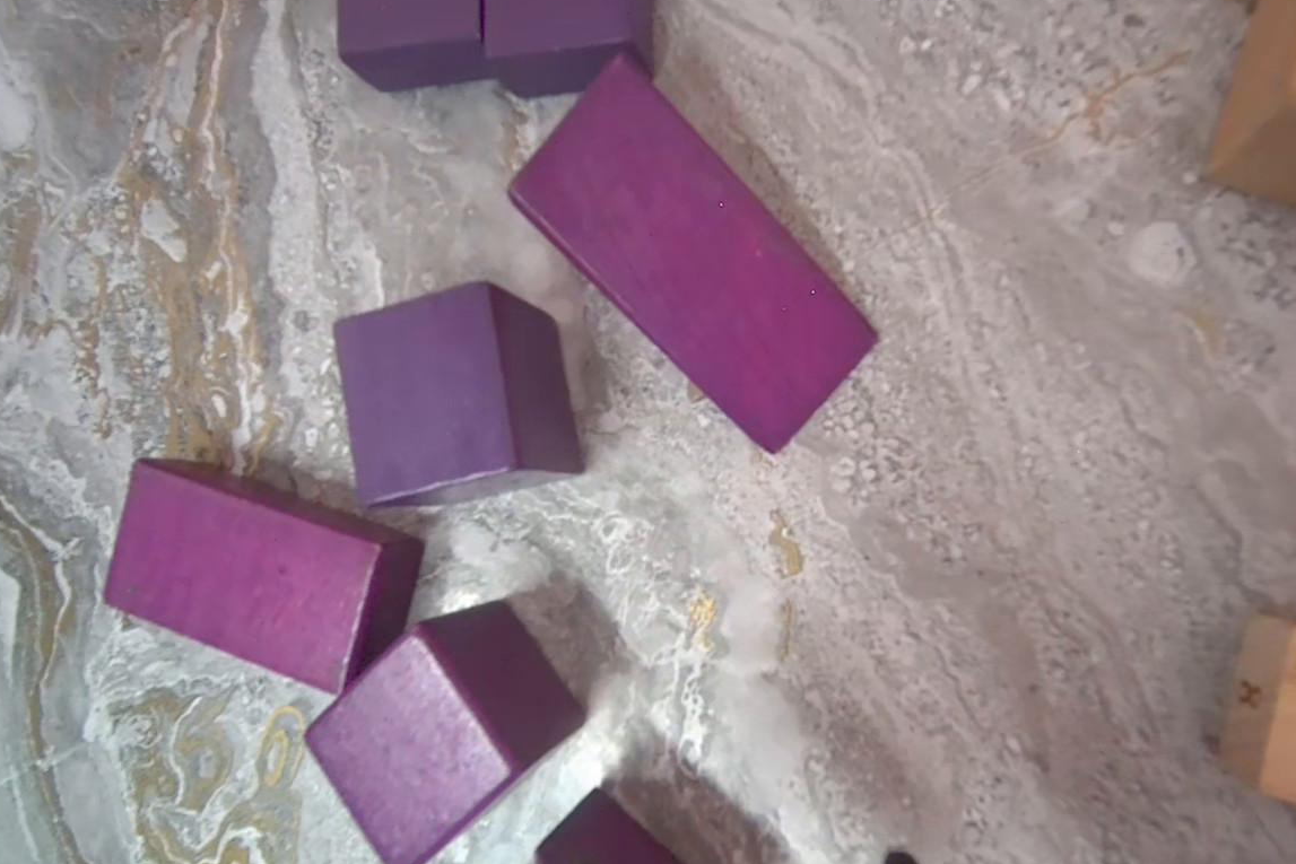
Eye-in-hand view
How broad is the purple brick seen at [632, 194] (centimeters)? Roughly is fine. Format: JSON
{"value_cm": 3}
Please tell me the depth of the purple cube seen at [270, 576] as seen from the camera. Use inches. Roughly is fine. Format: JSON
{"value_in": 6}
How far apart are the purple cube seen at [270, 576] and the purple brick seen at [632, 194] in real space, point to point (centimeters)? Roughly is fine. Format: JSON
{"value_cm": 10}
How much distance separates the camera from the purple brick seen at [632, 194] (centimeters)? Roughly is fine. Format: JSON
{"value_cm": 13}
